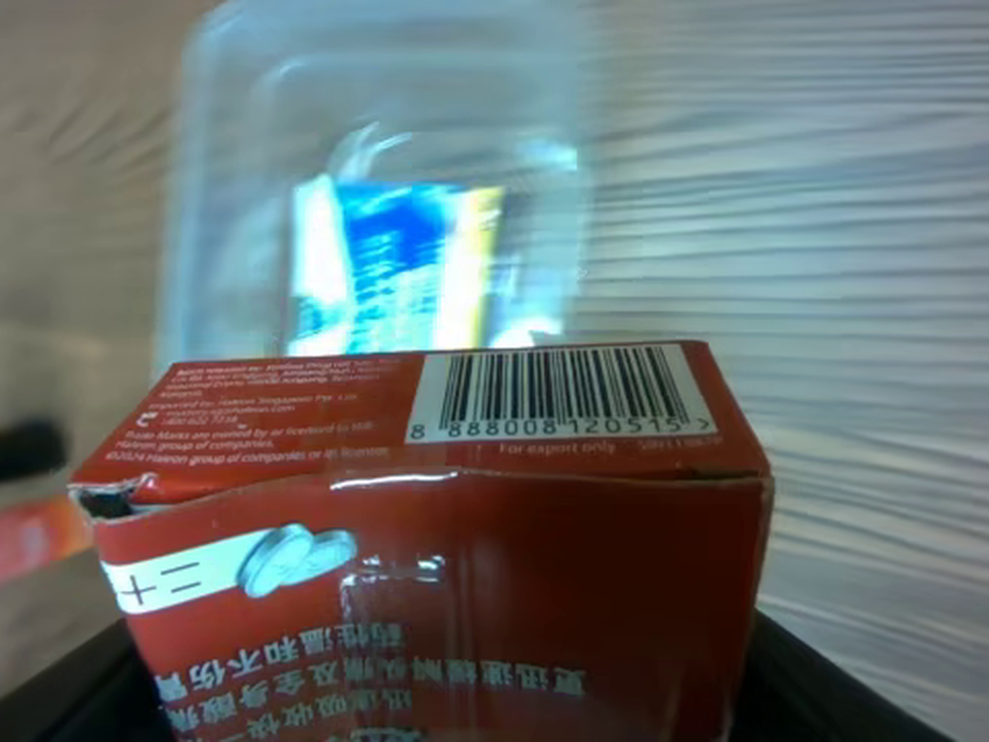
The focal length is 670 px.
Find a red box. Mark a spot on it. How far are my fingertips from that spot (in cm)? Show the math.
Where the fingertips would meet: at (437, 614), depth ≈ 9.5 cm
Red box: at (433, 538), depth ≈ 6.1 cm
Forward = object depth − fingertip depth = 6.1 − 9.5 = -3.4 cm
Right of the fingertips ≈ 0.0 cm
Down from the fingertips ≈ -1.9 cm
Distance = √(forward² + right² + down²) = √((-3.4)² + 0.0² + (-1.9)²) = 3.9 cm
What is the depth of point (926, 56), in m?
0.24
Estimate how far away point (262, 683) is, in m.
0.07
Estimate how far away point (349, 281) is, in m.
0.27
